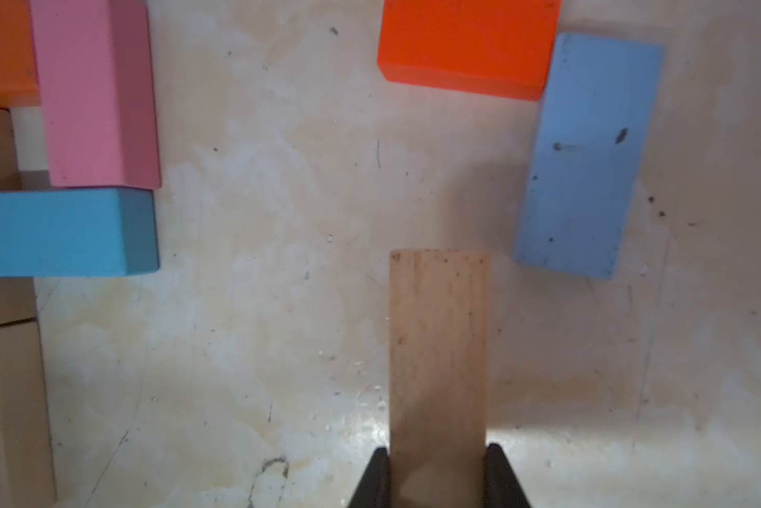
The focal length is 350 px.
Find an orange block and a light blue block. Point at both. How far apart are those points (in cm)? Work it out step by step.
Orange block: at (466, 35), depth ≈ 10.2 cm
Light blue block: at (601, 89), depth ≈ 9.7 cm
Difference in the image plane ≈ 4.1 cm
Depth difference = 10.2 − 9.7 = 0.5 cm
Total distance = √(difference in the image plane² + depth difference²) = √(4.1² + 0.5²) = 4.1 cm
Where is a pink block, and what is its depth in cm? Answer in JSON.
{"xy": [87, 18], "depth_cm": 11.1}
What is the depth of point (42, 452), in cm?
14.5
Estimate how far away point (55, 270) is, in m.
0.123
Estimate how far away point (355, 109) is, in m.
0.119
